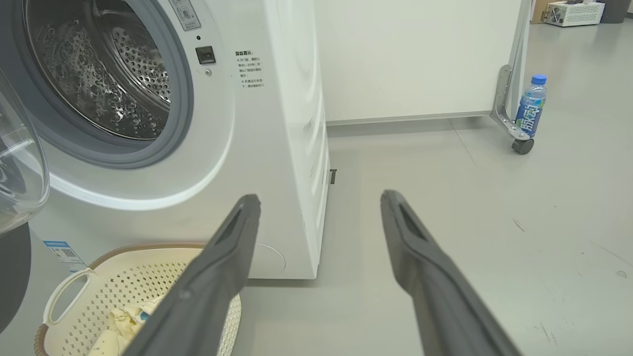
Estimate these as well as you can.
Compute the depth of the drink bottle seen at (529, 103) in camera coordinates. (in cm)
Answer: 94.0 cm
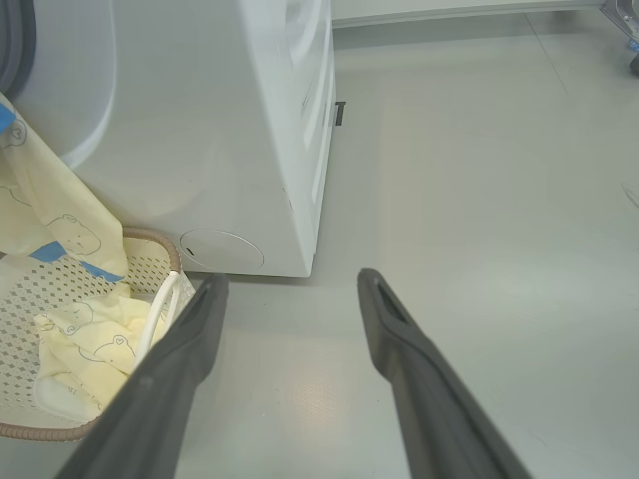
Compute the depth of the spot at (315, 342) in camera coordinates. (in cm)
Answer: 42.8 cm
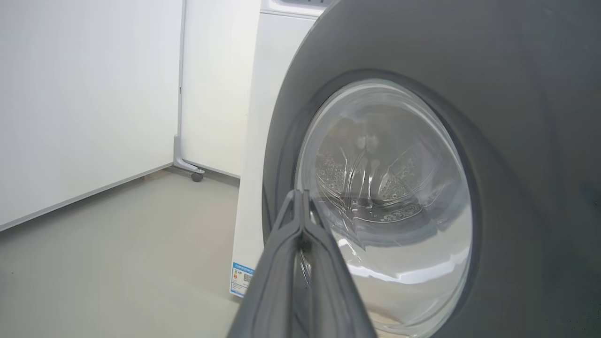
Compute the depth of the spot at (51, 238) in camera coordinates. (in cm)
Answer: 71.5 cm
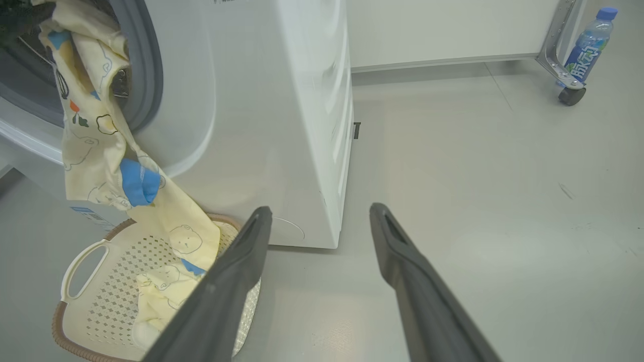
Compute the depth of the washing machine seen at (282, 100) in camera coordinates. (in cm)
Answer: 23.8 cm
